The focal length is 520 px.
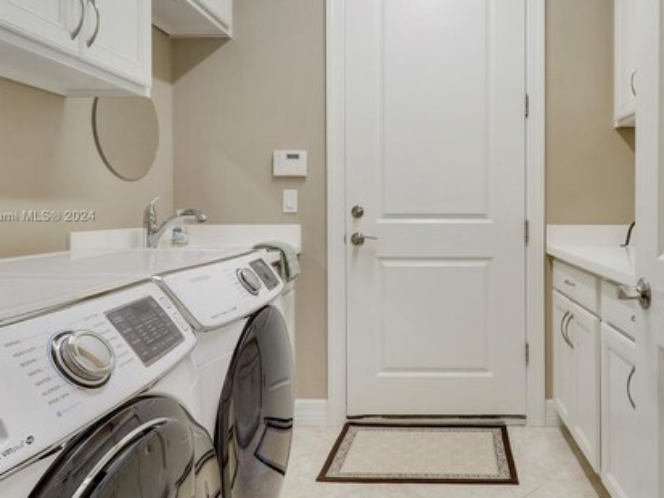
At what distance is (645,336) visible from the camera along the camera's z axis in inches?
37.0

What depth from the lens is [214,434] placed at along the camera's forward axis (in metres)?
1.00

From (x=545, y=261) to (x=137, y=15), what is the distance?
6.36ft

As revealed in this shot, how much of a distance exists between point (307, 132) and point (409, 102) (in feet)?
1.68

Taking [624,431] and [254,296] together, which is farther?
[624,431]

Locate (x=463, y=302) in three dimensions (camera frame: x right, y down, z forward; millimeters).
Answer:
(641, 258, 2450)

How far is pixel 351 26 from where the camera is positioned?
2.44m

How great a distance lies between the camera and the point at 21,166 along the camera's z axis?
66.8 inches

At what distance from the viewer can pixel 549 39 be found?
2.29 metres

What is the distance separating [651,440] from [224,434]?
31.4 inches

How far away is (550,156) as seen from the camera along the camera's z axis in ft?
7.68

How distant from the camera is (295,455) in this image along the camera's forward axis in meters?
2.27

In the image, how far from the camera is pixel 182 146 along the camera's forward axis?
8.63ft

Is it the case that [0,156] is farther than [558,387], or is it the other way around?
[558,387]

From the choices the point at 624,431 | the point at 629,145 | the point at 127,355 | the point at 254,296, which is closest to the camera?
the point at 127,355

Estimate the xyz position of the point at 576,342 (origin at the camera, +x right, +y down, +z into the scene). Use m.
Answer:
(0.99, 0.38, 2.00)

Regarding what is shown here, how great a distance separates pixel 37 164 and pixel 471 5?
190 cm

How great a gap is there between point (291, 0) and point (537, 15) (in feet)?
3.88

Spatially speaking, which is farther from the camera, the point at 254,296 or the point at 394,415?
the point at 394,415

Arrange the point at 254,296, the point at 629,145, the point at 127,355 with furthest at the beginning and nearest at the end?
the point at 629,145
the point at 254,296
the point at 127,355

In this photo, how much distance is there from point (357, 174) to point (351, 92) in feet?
1.30

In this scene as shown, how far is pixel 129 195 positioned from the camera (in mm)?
2282

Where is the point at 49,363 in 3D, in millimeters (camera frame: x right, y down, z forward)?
(-309, 125, 634)
